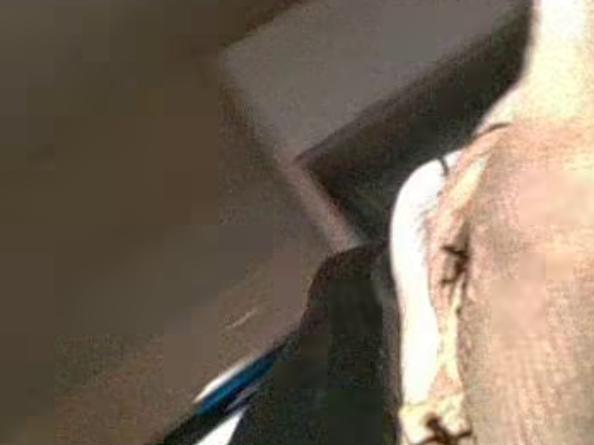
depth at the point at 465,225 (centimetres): 6.6
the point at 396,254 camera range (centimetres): 7.6
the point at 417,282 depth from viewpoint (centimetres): 7.2
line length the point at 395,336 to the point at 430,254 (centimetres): 0.9
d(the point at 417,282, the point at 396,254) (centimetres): 0.6
